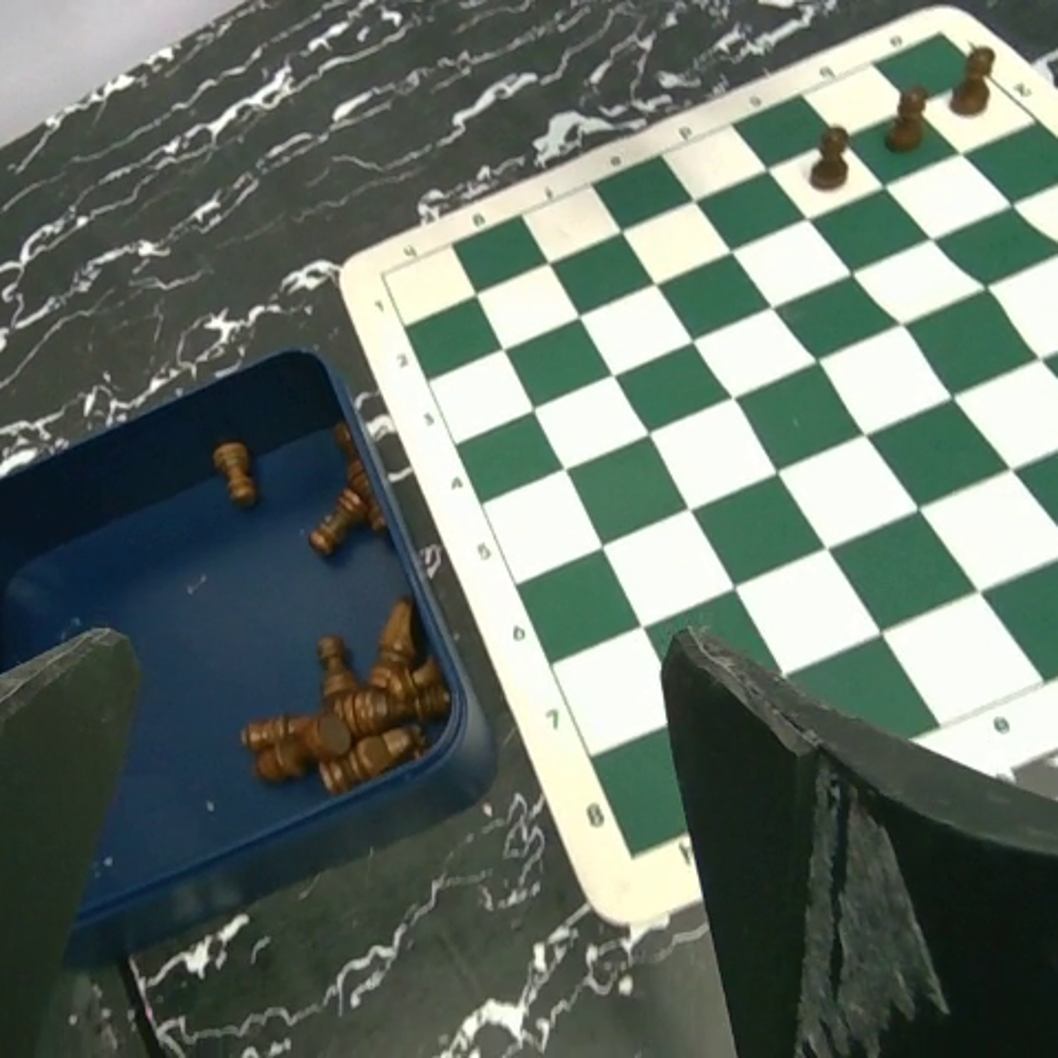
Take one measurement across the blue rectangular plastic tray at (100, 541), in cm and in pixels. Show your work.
Physical span ≈ 19.4 cm
Opposite edges: (92, 437), (283, 885)
Apparent span = √((283 - 92)² + (885 - 437)²) = 487 px
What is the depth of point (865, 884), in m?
0.08
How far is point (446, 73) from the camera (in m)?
0.53
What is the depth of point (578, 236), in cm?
45.1
